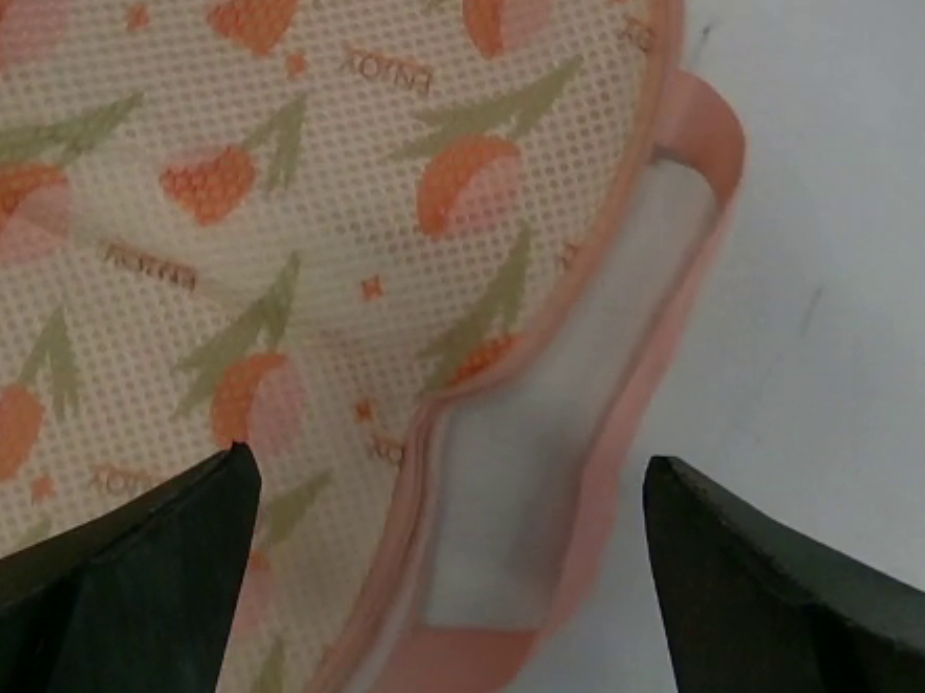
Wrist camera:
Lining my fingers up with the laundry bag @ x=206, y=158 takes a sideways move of 5.7cm left.
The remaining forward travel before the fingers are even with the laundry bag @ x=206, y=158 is 7.2cm.
